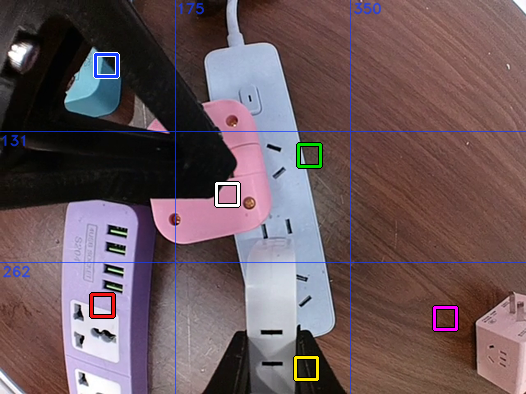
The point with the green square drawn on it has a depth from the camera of 0.175 m.
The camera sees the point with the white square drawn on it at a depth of 0.126 m.
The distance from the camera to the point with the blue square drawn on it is 0.146 m.
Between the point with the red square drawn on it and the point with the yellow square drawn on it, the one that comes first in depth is the point with the yellow square drawn on it.
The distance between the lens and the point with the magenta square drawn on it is 0.173 m.
